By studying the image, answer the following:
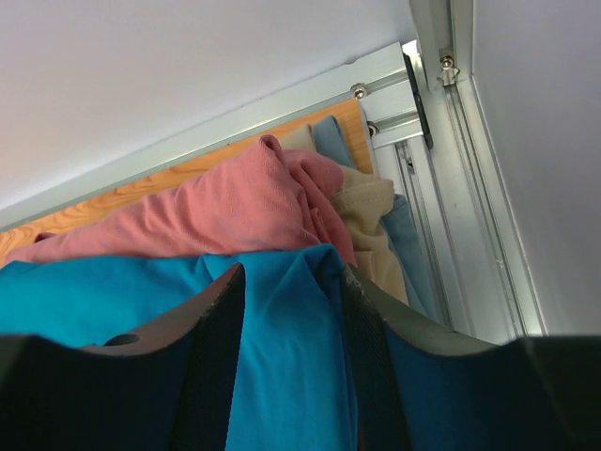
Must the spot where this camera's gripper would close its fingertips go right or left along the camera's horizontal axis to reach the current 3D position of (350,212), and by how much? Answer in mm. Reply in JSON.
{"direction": "right", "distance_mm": 29}

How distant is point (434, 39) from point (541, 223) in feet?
0.395

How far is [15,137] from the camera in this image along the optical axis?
281 millimetres

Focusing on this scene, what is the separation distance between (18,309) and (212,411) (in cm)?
18.1

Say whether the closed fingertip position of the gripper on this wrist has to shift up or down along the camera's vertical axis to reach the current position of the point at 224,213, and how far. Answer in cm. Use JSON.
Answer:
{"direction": "up", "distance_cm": 2.5}

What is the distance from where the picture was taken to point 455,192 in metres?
0.247

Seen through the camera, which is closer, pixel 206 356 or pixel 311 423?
pixel 206 356

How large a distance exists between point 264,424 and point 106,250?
13.0cm

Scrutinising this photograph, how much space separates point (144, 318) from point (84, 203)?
0.700 feet

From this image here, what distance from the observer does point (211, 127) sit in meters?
0.307

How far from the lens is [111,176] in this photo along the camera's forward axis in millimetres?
347

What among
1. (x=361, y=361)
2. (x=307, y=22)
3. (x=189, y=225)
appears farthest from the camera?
(x=307, y=22)

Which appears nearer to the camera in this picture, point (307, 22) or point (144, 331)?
point (144, 331)

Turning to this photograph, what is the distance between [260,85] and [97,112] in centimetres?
12.3

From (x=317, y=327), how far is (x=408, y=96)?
0.172 metres

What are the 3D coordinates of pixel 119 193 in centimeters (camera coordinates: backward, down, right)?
(-32.1, -2.7, -15.7)

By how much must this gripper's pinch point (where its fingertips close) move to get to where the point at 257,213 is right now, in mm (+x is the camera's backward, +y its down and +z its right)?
(-10, -25, -16)

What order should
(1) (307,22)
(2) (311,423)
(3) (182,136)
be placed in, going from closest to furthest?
(2) (311,423), (1) (307,22), (3) (182,136)

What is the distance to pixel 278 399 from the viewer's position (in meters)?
0.151

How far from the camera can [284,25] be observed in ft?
0.711

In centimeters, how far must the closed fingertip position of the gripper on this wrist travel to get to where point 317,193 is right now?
4.0

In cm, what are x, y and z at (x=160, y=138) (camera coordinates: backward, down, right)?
(-32.4, -7.6, -12.2)

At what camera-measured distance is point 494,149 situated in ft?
0.789

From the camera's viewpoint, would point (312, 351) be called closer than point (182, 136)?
Yes

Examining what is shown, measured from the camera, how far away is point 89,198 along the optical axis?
0.355 metres

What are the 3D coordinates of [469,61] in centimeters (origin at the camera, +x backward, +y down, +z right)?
(-23.3, -10.5, 11.2)

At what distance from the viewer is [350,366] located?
5.29 inches
